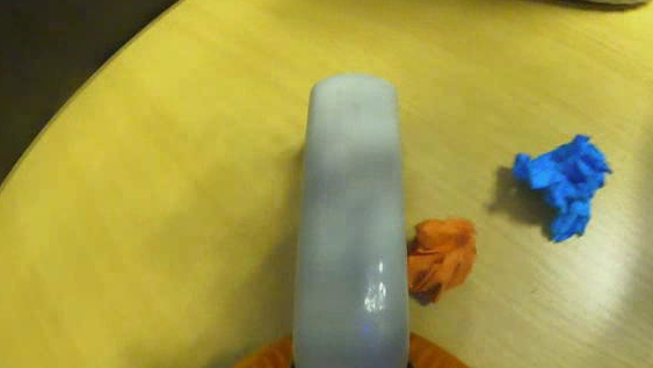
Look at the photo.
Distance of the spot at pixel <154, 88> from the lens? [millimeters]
around 262 millimeters

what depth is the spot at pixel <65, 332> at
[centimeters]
around 20.4 centimeters

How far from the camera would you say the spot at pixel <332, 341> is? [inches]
around 4.2 inches

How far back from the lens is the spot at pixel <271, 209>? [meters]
around 0.197 meters

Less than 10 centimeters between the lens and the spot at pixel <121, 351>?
no

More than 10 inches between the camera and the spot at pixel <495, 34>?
no

